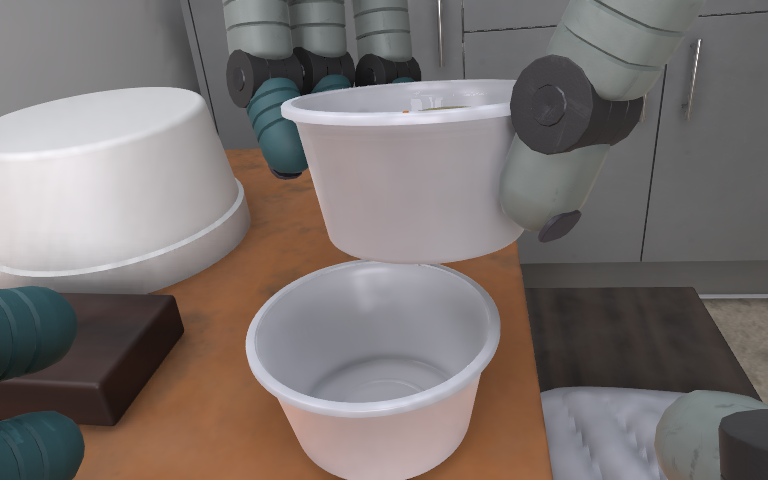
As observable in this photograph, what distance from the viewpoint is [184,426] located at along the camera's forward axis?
0.32m

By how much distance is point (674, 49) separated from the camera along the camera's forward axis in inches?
7.23

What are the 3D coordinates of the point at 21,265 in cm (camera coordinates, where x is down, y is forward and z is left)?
(1.8, 42.8, 25.6)

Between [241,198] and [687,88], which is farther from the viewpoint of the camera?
[687,88]

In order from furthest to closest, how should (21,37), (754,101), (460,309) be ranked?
(754,101) → (21,37) → (460,309)

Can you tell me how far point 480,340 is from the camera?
29.3cm

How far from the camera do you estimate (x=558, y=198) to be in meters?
0.20

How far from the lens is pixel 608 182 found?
1430mm

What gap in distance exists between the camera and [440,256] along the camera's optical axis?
0.752 feet

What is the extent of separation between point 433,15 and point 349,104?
3.604ft

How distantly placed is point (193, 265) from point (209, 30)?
1.07m

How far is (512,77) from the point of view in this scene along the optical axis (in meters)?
1.34

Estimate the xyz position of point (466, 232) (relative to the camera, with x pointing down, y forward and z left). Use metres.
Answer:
(-0.003, 0.227, -0.031)

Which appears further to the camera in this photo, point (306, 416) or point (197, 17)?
point (197, 17)

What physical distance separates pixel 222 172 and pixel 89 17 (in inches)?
33.74

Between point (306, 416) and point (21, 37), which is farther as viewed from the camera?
point (21, 37)

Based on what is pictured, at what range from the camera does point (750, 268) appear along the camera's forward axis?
156.2cm

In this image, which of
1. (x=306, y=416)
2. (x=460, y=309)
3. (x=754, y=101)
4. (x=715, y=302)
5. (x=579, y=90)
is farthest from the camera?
(x=715, y=302)

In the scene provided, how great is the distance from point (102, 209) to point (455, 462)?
29.0 centimetres

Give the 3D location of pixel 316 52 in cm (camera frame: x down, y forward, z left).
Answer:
(-9.1, 29.3, 3.3)

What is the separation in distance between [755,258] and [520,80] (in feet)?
5.07

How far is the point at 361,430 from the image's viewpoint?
0.812 ft

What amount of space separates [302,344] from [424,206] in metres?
0.14
